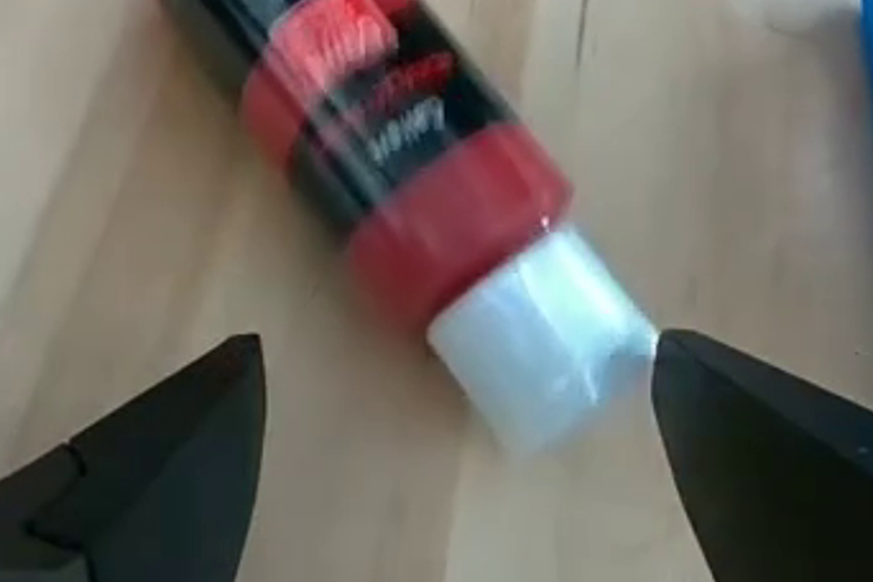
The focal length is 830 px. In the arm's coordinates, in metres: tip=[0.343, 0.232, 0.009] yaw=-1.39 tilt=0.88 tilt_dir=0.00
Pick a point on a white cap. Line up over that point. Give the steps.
White cap: at (534, 358)
Where the gripper would land: (482, 377)
Gap right in the picture: about 0.006 m
Gap up in the picture: about 0.002 m
Picture right, in the arm's axes = (cos(yaw), sin(yaw)) = (cos(-1.39), sin(-1.39)) = (0.180, -0.984)
Picture up, in the arm's axes = (-sin(yaw), cos(yaw)) = (0.984, 0.180)
Move = gap right * picture right + gap up * picture up = 0.006 * (0.180, -0.984) + 0.002 * (0.984, 0.180) = (0.003, -0.006) m
Goal = tip + move = (0.343, 0.232) + (0.003, -0.006) = (0.346, 0.226) m
Length of the move = sqrt(0.003^2 + (-0.006)^2) = 0.007 m
Lined up before the move (within 0.02 m)? 0.007 < 0.02, so yes
